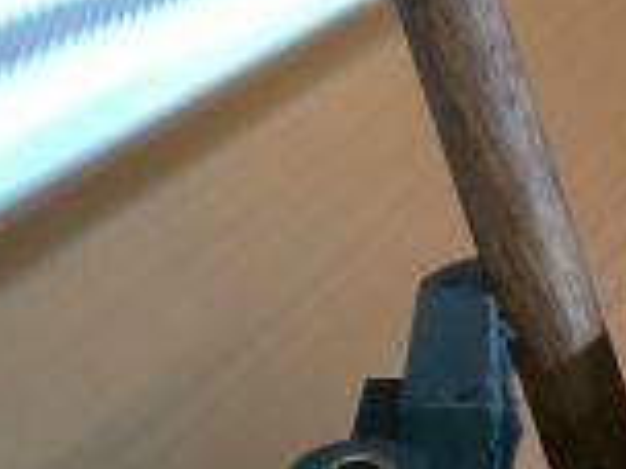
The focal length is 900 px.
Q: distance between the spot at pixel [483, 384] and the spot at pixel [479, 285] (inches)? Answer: Straight line: 0.9in.
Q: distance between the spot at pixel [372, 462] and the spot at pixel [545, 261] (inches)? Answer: Straight line: 1.3in.
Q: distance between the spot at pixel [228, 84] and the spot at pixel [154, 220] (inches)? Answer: Straight line: 1.3in.
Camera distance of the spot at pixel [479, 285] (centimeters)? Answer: Roughly 9.7cm from the viewpoint.
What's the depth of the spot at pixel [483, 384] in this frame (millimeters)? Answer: Its depth is about 76mm.
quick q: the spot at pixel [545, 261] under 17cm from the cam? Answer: Yes.
